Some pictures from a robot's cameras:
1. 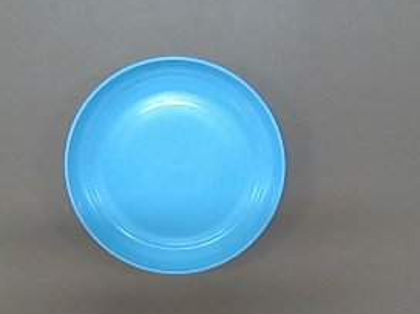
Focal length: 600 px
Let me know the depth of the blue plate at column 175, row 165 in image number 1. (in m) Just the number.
0.551
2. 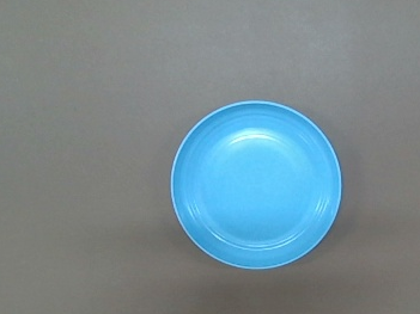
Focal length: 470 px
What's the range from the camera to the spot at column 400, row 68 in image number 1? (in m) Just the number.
0.558
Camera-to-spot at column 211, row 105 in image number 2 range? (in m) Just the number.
0.558
